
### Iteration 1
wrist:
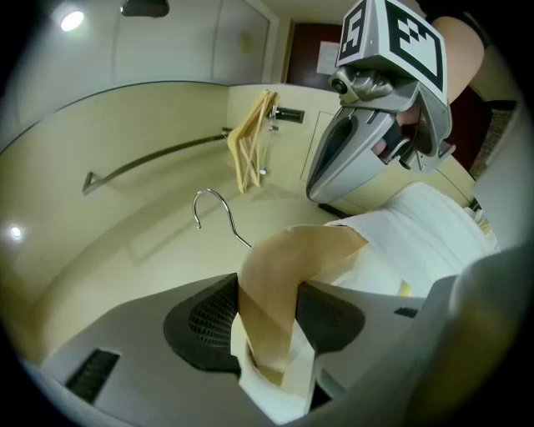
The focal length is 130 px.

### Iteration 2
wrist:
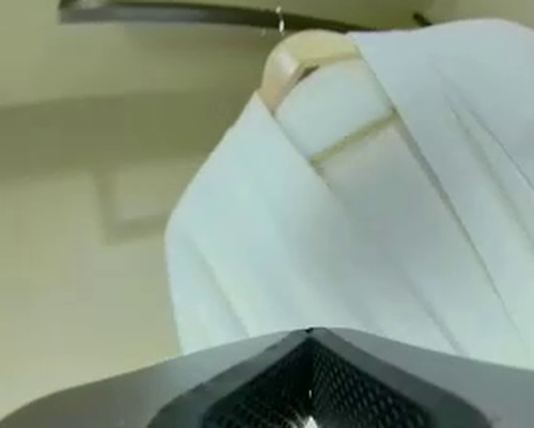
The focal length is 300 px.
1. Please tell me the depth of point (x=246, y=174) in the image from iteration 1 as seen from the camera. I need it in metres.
0.578
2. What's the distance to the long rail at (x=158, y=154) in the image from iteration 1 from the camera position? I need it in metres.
0.357
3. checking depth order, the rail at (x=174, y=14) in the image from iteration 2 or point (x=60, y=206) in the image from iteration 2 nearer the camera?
rail at (x=174, y=14) in the image from iteration 2
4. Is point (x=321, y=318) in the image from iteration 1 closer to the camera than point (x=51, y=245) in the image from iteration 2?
yes
